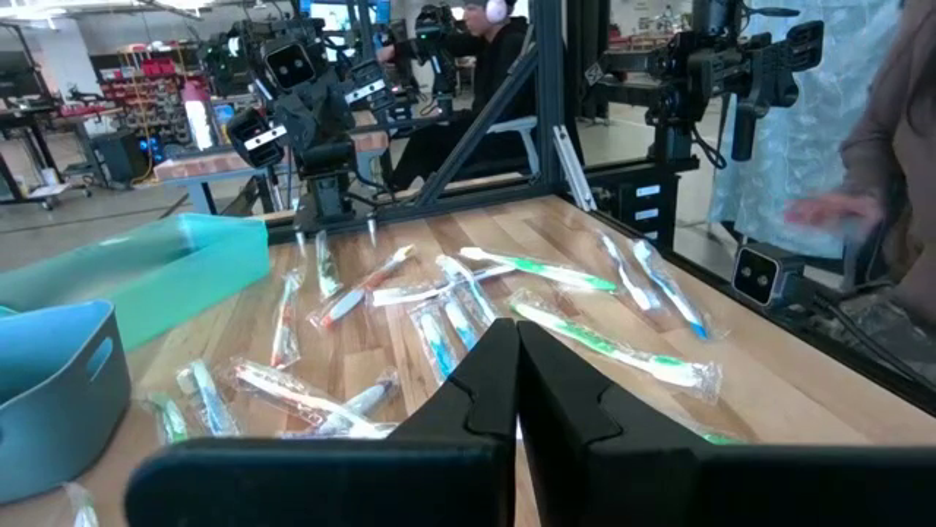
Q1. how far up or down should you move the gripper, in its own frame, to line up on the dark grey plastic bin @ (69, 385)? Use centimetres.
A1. 12.3 cm down.

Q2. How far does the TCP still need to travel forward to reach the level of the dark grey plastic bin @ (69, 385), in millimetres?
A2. Approximately 167 mm.

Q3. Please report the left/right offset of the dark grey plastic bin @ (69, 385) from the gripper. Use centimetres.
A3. 27.6 cm to the left.

